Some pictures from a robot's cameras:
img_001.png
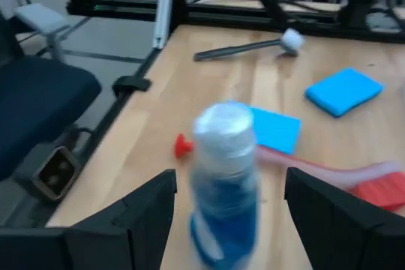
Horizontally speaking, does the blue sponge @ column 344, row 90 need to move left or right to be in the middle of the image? left
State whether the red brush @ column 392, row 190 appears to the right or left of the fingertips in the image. right
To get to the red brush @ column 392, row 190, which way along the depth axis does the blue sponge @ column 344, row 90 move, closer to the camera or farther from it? closer
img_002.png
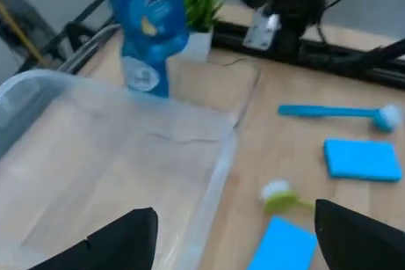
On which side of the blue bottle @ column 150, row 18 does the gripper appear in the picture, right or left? right
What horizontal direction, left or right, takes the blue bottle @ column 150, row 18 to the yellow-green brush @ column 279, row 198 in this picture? right
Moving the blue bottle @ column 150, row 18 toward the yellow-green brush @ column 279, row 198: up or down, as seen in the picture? down
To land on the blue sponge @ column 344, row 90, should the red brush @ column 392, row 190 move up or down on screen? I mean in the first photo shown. up
